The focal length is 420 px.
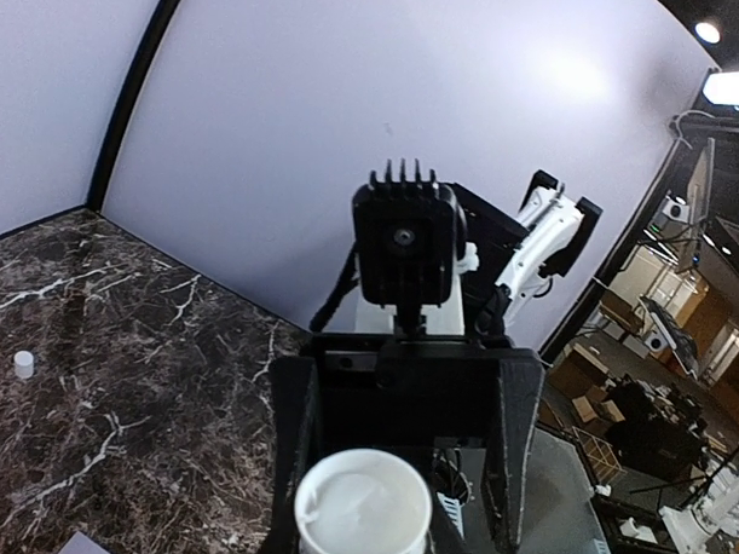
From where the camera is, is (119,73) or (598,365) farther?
(598,365)

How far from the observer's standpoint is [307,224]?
76.9 cm

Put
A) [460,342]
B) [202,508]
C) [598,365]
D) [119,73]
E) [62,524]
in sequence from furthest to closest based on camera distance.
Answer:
[598,365] → [119,73] → [202,508] → [62,524] → [460,342]

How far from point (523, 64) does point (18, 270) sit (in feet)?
2.92

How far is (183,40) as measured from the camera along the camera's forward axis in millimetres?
658

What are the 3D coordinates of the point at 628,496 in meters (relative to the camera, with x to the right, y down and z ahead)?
(1.903, 1.579, 2.328)

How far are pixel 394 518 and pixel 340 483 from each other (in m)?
0.01

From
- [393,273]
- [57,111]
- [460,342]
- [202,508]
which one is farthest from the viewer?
[57,111]

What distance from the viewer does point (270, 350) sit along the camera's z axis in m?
0.66

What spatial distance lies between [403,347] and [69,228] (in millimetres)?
718

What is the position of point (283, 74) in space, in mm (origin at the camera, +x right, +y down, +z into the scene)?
(-151, -365, 676)

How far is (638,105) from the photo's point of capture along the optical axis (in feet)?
2.09

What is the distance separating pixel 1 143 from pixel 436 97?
721mm

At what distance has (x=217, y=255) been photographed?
0.80 m

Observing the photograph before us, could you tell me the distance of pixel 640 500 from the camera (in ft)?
7.71

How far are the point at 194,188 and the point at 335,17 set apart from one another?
42.2cm

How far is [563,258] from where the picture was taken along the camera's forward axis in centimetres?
46.8

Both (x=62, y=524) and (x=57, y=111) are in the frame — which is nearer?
(x=62, y=524)

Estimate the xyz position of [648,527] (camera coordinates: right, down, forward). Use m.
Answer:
(0.658, 0.577, 0.692)

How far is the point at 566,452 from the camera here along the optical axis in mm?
842

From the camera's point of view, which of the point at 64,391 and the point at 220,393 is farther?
the point at 220,393

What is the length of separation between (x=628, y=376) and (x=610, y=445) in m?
0.84

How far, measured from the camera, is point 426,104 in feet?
2.23
